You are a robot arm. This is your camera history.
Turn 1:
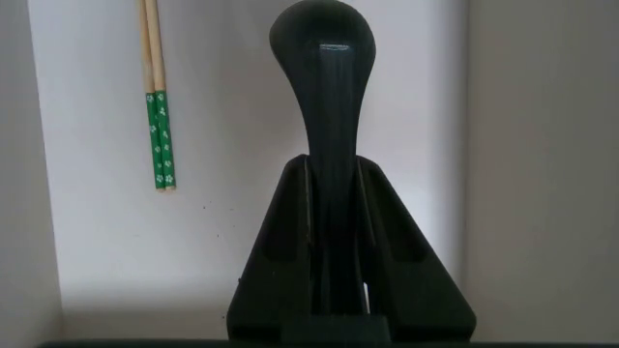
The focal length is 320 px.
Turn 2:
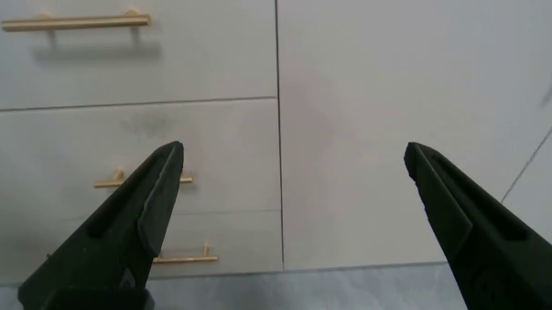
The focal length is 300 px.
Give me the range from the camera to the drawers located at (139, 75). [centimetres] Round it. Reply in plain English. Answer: Approximately 33 centimeters.
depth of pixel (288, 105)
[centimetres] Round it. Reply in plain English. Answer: That's 37 centimeters.
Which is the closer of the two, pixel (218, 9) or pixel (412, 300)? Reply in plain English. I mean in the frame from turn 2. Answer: Pixel (218, 9) is closer.
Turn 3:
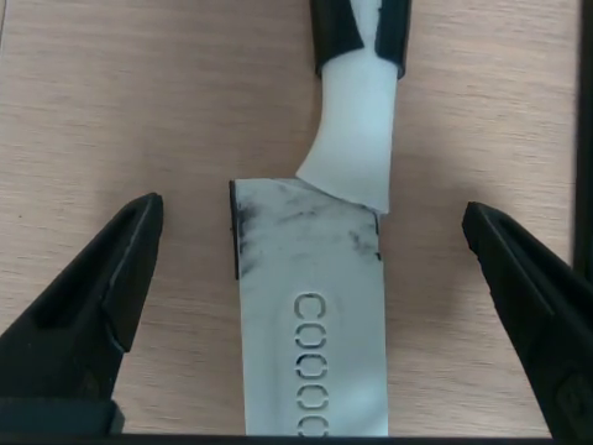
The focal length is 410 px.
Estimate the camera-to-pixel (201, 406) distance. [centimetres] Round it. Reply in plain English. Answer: I'd say 13 centimeters.
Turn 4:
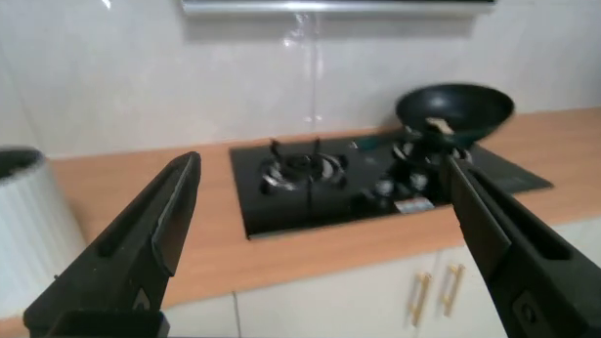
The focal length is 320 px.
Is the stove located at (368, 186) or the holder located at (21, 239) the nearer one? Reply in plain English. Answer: The holder is closer.
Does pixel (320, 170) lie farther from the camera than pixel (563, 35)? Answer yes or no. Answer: No.
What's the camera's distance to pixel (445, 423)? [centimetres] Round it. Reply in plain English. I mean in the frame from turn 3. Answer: The camera is 13 centimeters from pixel (445, 423).
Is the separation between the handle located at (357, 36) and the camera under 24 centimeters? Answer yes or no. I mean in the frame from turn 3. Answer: Yes.
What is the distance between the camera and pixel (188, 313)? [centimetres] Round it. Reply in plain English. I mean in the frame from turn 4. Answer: Depth: 49 centimeters.
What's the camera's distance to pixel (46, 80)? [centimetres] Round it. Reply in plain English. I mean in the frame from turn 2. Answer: Close to 33 centimeters.
